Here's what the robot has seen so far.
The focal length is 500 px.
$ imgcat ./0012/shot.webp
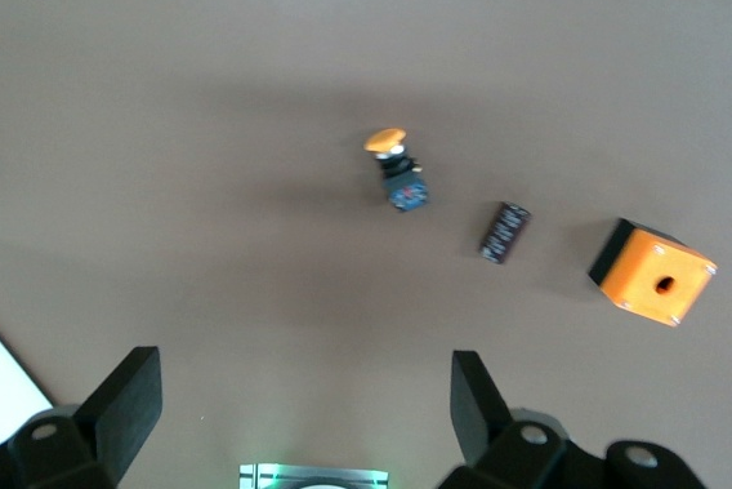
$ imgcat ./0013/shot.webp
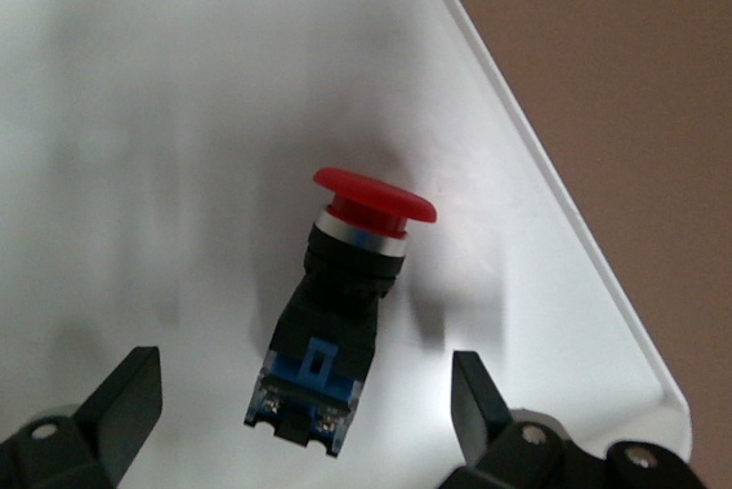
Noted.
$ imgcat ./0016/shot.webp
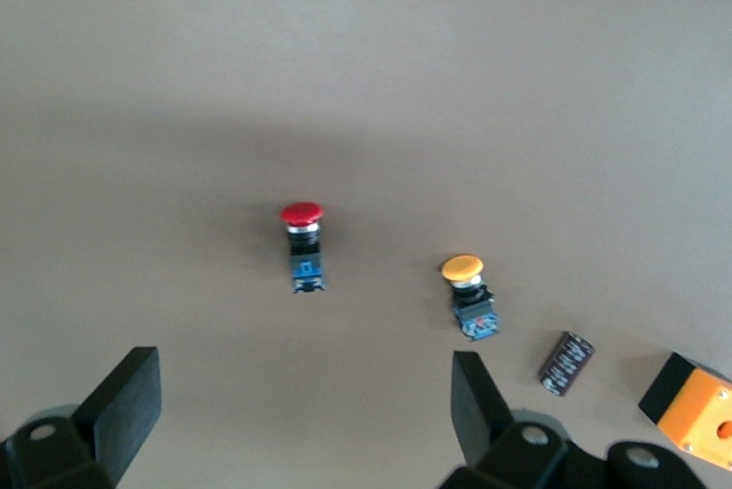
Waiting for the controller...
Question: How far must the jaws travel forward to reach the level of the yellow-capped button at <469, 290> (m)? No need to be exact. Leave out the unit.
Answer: 0.31

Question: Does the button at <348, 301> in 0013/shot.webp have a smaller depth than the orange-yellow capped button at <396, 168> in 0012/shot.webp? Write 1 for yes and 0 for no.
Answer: 1

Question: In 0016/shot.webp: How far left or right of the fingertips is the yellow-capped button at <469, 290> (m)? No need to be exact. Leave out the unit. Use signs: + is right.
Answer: +0.14

